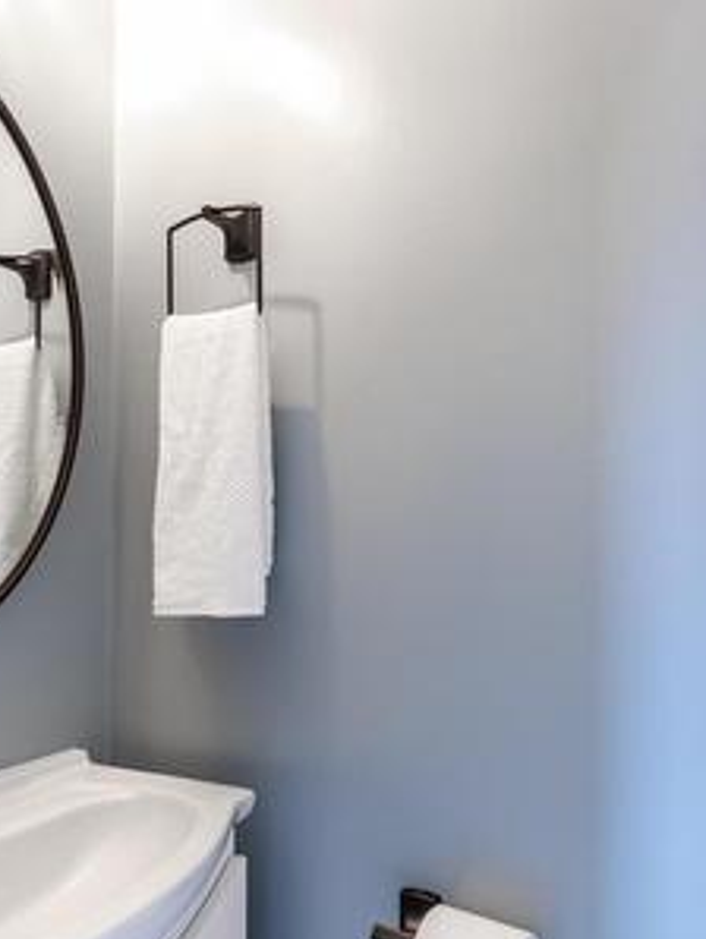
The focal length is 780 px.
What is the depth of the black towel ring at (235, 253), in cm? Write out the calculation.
Edge pixels: (258, 204), (259, 313)
Actual size ≈ 17.4 cm
Apparent size = √((259 - 258)² + (313 - 204)²) = 109 px
Depth = focal length · actual size / apparent size = 780 · 17.4 / 109 = 124.5 cm
